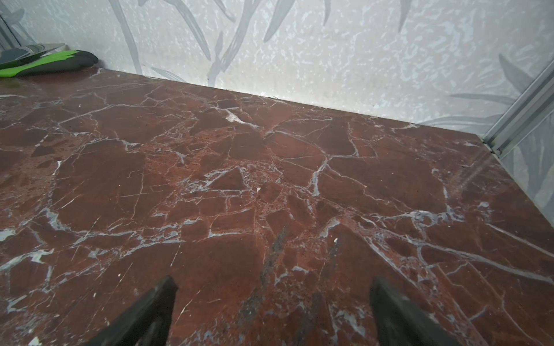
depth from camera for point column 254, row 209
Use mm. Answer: 221 mm
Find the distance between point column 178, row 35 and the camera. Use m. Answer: 0.428 m
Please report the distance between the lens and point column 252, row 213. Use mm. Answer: 217 mm
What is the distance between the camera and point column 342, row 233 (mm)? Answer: 206 mm
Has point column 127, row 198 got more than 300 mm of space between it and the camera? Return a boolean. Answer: False
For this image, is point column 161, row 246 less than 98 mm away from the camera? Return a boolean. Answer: False
